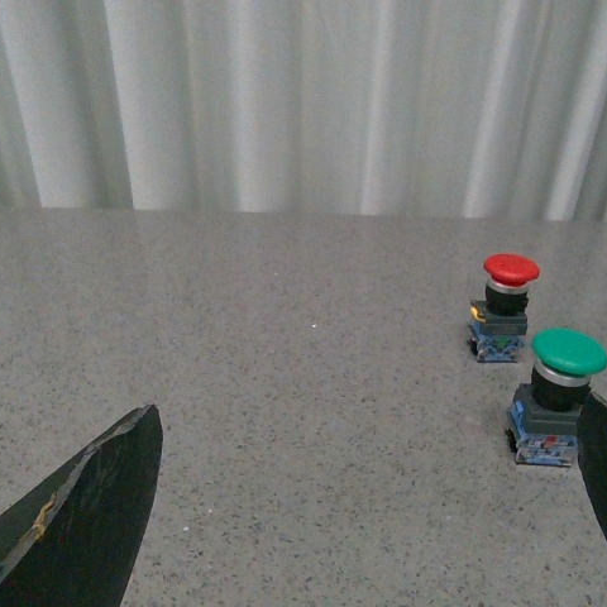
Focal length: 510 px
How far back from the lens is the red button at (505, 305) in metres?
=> approximately 0.350 m
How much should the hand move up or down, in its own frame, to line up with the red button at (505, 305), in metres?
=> down by 0.102 m
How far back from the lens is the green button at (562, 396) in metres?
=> approximately 0.260 m
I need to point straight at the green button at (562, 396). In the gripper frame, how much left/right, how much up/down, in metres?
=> right by 0.119 m; down by 0.099 m
